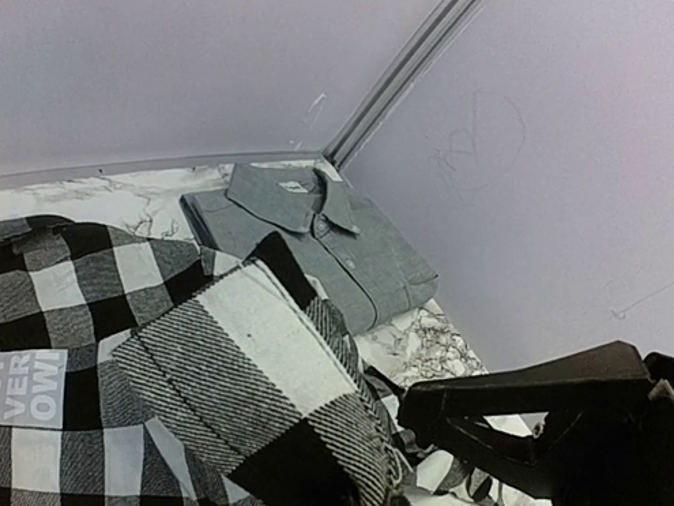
depth separation the spot at pixel (629, 385) to the spot at pixel (440, 176): 0.522 meters.
depth to the spot at pixel (230, 299): 0.100 meters.
deeper of the spot at pixel (89, 216) and the spot at pixel (196, 381): The spot at pixel (89, 216).
